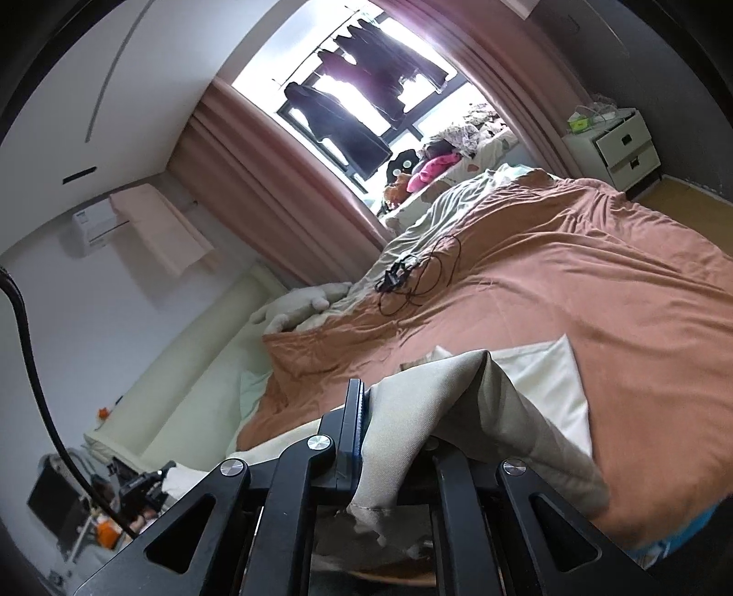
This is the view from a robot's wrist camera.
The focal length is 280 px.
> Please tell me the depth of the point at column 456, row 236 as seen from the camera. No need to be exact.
I'd say 90 cm.
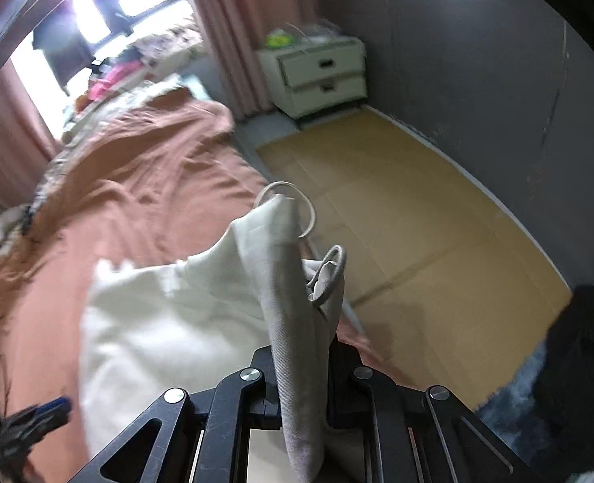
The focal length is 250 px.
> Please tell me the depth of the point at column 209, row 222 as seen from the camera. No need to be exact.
I'd say 29 cm.
